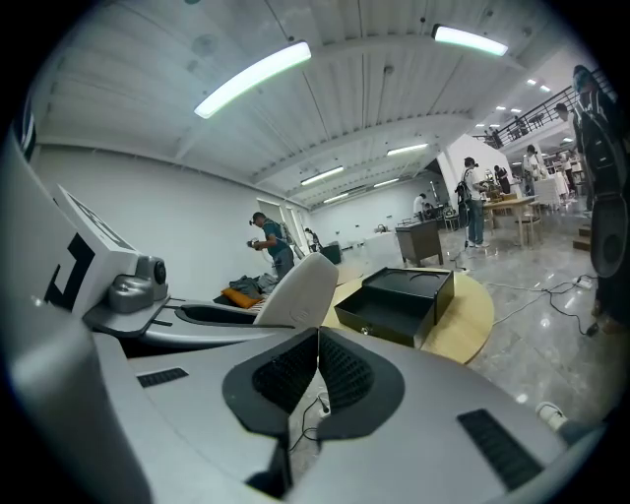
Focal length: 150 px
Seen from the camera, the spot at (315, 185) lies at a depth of 4.6 metres.
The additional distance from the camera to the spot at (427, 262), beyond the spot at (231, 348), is 2.4 metres.
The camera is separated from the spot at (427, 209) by 4.2 metres.
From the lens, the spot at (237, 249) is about 2.7 metres away.
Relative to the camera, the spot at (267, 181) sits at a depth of 3.8 metres.
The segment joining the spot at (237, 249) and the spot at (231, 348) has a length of 3.1 metres.
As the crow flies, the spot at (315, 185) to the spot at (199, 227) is 3.7 metres.
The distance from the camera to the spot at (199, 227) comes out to 2.0 metres.
